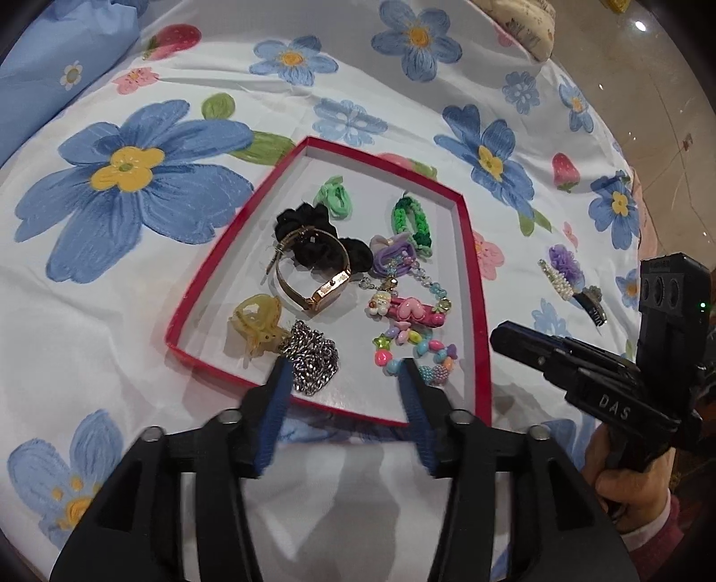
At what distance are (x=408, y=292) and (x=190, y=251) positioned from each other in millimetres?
182

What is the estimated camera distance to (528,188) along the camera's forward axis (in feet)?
1.63

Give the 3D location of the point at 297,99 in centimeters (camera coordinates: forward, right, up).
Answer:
(33.3, -7.1, 29.1)

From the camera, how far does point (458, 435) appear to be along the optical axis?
0.227ft

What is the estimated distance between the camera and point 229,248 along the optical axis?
0.19 m

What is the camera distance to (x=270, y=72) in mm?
319

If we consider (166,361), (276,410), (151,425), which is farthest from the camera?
(166,361)

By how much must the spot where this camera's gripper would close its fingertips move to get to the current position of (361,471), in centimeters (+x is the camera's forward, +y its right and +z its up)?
(-1.7, 0.8, -5.0)

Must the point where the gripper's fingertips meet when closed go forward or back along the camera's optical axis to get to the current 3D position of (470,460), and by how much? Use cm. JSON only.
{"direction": "back", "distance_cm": 7.3}

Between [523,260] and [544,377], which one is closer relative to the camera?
[544,377]

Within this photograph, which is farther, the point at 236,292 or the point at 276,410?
the point at 236,292

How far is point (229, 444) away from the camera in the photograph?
0.214ft

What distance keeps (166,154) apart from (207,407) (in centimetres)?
25.2

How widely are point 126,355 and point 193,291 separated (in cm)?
6.2

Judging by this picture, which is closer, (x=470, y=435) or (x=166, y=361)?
(x=470, y=435)

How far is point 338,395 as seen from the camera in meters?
0.17

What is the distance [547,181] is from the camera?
51.9 cm

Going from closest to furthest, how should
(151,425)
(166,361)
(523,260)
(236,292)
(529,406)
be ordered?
(151,425) → (166,361) → (236,292) → (529,406) → (523,260)

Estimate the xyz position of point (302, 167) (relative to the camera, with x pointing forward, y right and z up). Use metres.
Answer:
(0.284, -0.048, 0.143)

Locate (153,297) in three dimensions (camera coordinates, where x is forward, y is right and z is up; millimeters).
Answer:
(154, -129, -1)

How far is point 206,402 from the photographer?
0.14m

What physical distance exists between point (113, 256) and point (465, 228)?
1.118 feet

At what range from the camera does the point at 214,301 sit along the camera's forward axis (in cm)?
17.5

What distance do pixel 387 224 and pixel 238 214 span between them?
0.504 feet

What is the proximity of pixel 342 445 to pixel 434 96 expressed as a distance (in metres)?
0.56

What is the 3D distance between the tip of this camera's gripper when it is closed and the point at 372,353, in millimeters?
67

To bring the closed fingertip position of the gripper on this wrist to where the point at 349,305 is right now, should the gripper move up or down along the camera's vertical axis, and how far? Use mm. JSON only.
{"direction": "up", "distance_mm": 27}
